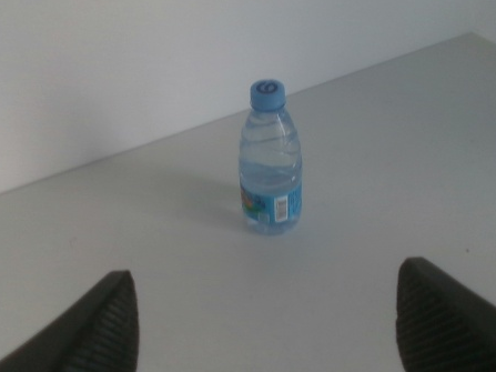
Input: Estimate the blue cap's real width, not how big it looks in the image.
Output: 3.0 centimetres
